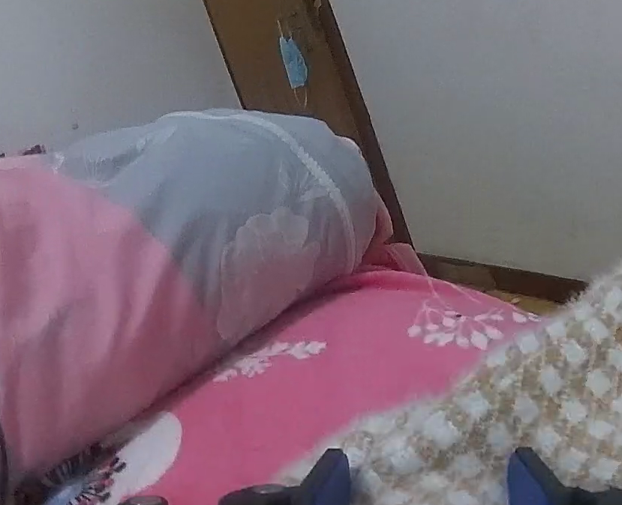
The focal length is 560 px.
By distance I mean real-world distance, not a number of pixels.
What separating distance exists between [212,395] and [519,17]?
1013mm

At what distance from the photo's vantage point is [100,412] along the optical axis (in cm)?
43.9

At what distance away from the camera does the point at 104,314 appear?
0.439 meters

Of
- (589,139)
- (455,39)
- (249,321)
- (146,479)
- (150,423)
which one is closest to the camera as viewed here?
(146,479)

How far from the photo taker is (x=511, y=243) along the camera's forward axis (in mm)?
1399

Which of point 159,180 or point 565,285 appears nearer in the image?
point 159,180

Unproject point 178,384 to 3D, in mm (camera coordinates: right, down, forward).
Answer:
(-120, 113, 478)

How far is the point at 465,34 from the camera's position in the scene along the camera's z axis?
47.57 inches

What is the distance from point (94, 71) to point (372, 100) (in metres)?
1.276

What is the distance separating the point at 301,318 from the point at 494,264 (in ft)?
3.653

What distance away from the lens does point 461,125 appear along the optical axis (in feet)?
4.478

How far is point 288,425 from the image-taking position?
0.360 meters

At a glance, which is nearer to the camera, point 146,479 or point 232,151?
point 146,479

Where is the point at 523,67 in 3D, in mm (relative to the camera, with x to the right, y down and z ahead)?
(441, -419, 1111)

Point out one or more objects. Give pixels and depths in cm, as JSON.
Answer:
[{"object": "pink flowered sheet", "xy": [301, 394], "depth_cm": 38.8}]

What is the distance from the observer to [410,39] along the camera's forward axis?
138.0 cm

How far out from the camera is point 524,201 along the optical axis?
1.286 metres

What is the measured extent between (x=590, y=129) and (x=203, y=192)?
87.2 cm
